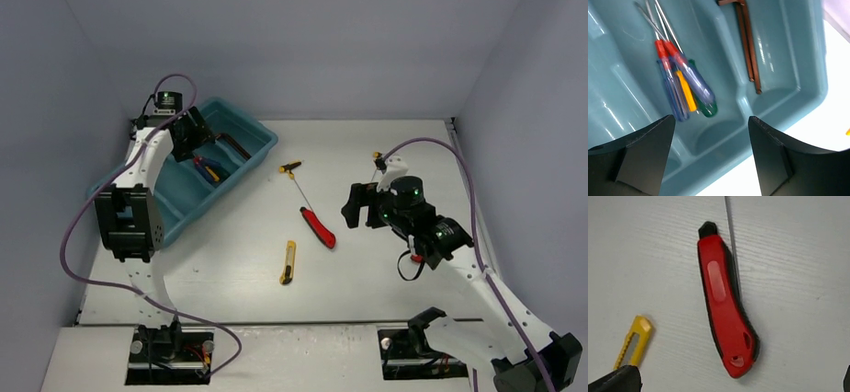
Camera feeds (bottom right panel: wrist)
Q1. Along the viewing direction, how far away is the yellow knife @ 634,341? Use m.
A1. 0.373 meters

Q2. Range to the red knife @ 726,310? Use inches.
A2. 13.3 inches

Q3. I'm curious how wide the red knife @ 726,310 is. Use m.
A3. 0.032 meters

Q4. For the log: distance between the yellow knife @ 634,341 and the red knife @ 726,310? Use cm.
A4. 10.6 centimeters

